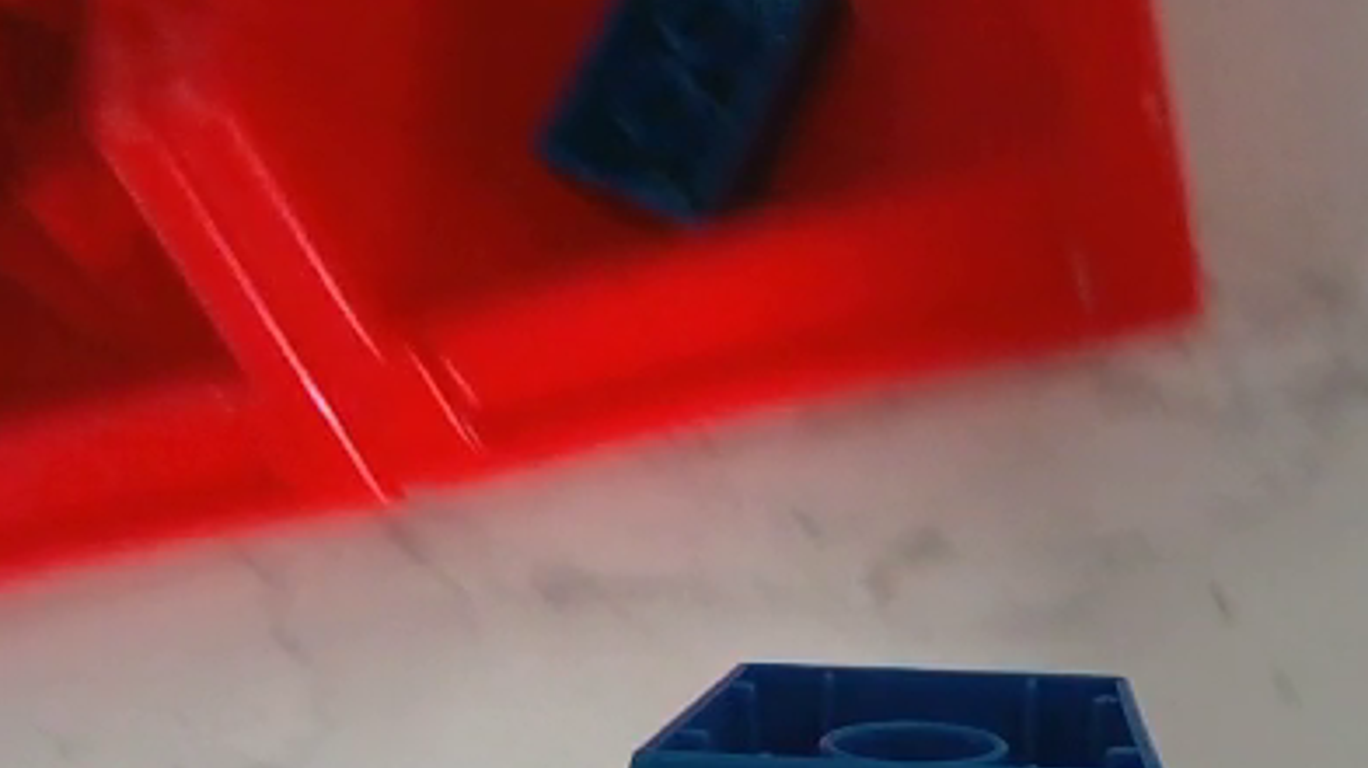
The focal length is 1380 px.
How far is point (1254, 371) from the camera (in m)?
0.209
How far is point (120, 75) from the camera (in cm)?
17.0
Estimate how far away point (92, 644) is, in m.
0.248
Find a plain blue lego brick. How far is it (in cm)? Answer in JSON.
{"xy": [668, 120], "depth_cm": 21.6}
